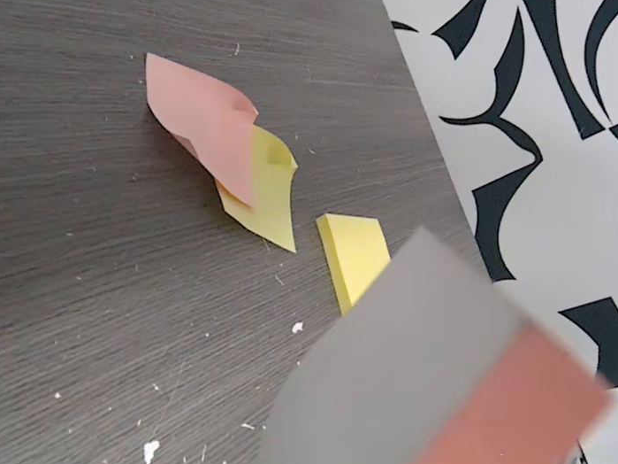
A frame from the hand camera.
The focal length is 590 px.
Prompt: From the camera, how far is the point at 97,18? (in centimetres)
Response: Close to 32.5 centimetres.

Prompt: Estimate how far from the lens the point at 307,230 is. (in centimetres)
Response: The point at 307,230 sits about 42.4 centimetres away.

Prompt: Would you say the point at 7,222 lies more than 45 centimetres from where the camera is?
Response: No

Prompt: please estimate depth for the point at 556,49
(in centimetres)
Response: It's about 71.0 centimetres away.

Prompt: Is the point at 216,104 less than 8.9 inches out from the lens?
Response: No

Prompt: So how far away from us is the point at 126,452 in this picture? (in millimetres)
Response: Looks like 243 millimetres.

